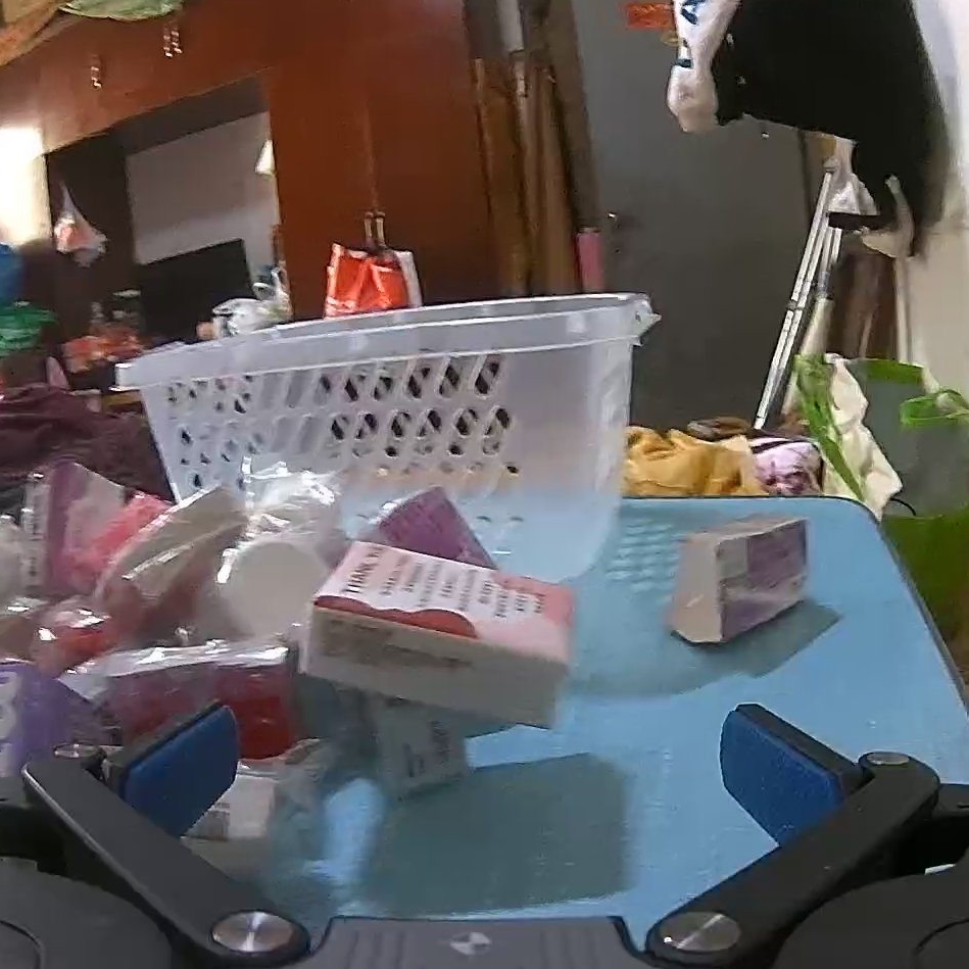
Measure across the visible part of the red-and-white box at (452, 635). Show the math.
Actual size ~ 6.6 cm
Edges: (312, 603), (569, 662)
Size in the image = sqrt((569 - 312)**2 + (662 - 603)**2) = 264 px
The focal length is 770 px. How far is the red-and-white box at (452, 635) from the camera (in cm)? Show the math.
Depth = focal length * actual size / size in the image = 770 * 6.6 / 264 = 19.2 cm
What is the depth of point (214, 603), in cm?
23.7
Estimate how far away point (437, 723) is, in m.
0.215
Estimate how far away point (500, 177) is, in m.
2.380
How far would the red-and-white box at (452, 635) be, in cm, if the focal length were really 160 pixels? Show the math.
Depth = focal length * actual size / size in the image = 160 * 6.6 / 264 = 4.0 cm
